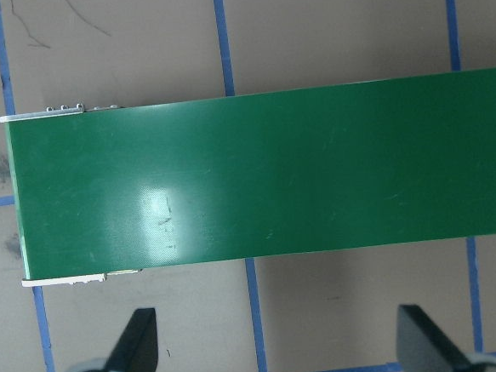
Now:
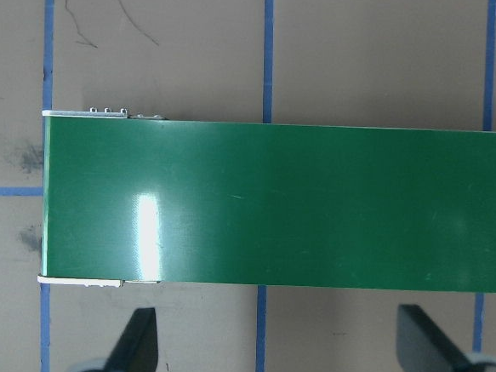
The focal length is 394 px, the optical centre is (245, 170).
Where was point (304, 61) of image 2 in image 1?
[258, 29]
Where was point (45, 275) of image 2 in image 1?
[29, 279]
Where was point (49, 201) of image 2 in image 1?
[21, 206]
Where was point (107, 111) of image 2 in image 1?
[63, 109]
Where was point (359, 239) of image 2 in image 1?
[333, 200]
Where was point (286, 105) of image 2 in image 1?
[247, 76]
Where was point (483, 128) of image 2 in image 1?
[452, 69]
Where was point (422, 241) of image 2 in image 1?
[397, 193]
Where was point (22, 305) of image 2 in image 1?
[19, 312]
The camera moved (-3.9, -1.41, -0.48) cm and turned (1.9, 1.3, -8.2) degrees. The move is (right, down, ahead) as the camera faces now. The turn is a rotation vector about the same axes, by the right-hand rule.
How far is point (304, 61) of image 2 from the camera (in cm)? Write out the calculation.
In image 1: (258, 29)
Lens distortion: small
With the camera's turn undone = (258, 29) rotated by (-1.9, -1.3, 8.2) degrees = (268, 46)
Parallax in x = 268 - 304 = -36 px
Pixels from centre = 268 - 245 = 23 px
Depth = (focal length × move right - pixels from centre × move ahead) / parallax = (394 × (-3.9) - 23 × (-0.48)) / (-36) = (-1536.6 - (-11.04)) / (-36) = -1525.56 / (-36) = 42.4 cm
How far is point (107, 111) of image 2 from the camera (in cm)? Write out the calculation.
In image 1: (63, 109)
Lens distortion: small
With the camera's turn undone = (63, 109) rotated by (-1.9, -1.3, 8.2) degrees = (63, 96)
Parallax in x = 63 - 107 = -44 px
Pixels from centre = 63 - 245 = -182 px
Depth = (focal length × move right - pixels from centre × move ahead) / parallax = (394 × (-3.9) - (-182) × (-0.48)) / (-44) = (-1536.6 - 87.36) / (-44) = -1623.96 / (-44) = 36.9 cm
